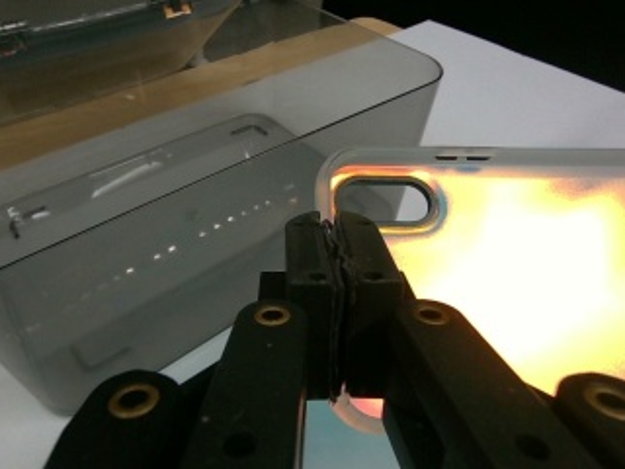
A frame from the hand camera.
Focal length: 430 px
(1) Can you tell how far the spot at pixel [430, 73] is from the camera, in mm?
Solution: ~220mm
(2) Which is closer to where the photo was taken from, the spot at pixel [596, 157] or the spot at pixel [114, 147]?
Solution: The spot at pixel [596, 157]
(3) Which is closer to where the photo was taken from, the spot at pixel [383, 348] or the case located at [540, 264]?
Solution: The spot at pixel [383, 348]
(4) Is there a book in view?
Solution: Nope
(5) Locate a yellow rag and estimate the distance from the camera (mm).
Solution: Not in the image
